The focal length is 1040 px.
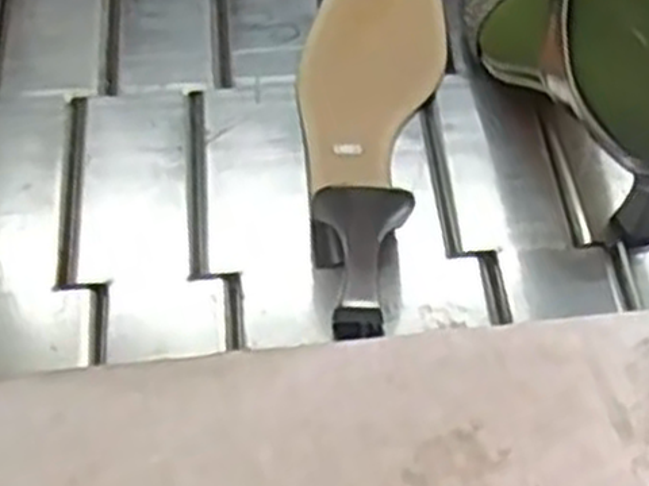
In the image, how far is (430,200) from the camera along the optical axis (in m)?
0.543

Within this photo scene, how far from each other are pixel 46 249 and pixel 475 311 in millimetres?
213

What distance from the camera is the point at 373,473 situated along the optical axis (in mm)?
390

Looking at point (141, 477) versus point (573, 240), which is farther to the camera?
point (573, 240)

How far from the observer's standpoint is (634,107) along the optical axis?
0.460 m

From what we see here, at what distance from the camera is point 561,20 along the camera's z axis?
501 mm

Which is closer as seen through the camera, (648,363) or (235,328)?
(648,363)

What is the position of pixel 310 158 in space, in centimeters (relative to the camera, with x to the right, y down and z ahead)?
(-0.7, -4.4, 55.1)

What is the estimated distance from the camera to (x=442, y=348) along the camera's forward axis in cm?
42.5

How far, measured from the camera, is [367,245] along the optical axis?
481 millimetres

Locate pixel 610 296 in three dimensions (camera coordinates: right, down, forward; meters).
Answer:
(0.140, 0.026, 0.507)

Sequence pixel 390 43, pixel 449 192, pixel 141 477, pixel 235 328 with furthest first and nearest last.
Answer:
pixel 390 43
pixel 449 192
pixel 235 328
pixel 141 477

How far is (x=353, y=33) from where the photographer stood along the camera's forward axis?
605 mm

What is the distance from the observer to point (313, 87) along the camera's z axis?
58.1 cm

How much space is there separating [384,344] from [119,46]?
276 millimetres

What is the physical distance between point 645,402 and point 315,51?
28.7 cm

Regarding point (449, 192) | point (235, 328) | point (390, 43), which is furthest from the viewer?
point (390, 43)

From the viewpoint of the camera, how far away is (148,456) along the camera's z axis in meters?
0.396

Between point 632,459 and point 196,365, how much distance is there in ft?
0.578

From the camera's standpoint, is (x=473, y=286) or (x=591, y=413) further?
(x=473, y=286)

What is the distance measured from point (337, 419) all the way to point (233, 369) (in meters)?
0.049

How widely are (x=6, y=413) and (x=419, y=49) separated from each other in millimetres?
316

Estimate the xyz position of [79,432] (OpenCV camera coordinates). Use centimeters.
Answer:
(-9.4, 7.3, 40.3)
